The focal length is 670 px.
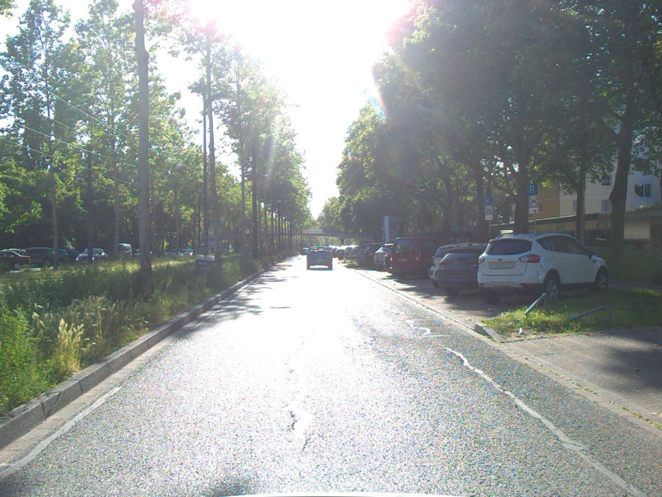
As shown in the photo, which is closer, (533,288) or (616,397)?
(616,397)

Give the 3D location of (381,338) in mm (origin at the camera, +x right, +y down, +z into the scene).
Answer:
(857, 1459, 11441)

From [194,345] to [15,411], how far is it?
4828 millimetres

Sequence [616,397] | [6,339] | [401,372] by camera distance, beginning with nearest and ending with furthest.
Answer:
1. [6,339]
2. [616,397]
3. [401,372]

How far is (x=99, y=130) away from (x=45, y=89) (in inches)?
474

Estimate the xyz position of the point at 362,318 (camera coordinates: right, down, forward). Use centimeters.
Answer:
(66, 142, 1415)

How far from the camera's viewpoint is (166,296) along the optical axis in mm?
14434

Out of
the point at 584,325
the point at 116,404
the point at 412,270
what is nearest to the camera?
the point at 116,404

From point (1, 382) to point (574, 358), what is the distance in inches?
282

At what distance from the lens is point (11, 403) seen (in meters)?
5.75

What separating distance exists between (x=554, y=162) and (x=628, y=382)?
4893cm

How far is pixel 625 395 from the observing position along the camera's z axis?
716 cm

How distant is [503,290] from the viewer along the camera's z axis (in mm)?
16336

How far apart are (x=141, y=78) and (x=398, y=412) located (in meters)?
10.6

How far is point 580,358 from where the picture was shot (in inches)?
363

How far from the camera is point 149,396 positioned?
22.2 ft

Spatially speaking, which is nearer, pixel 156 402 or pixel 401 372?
pixel 156 402

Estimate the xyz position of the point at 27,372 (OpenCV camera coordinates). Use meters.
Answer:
(-2.94, 1.14, 6.41)

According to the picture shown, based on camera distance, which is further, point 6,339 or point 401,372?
point 401,372

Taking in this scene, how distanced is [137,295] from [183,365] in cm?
550

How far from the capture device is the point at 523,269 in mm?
15847

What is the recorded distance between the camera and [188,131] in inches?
3082

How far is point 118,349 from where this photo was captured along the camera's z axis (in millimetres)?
8894
